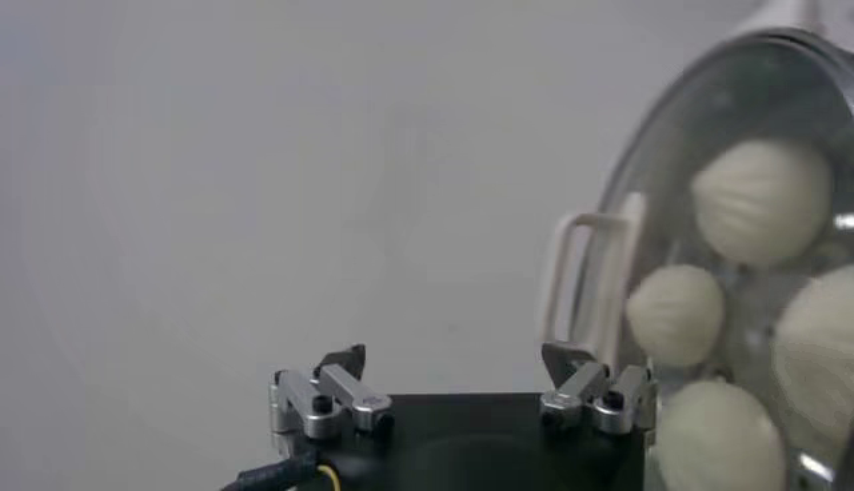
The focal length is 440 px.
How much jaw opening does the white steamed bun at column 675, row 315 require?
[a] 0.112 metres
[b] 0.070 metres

b

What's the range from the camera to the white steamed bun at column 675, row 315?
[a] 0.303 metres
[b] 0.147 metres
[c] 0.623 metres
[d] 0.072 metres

a

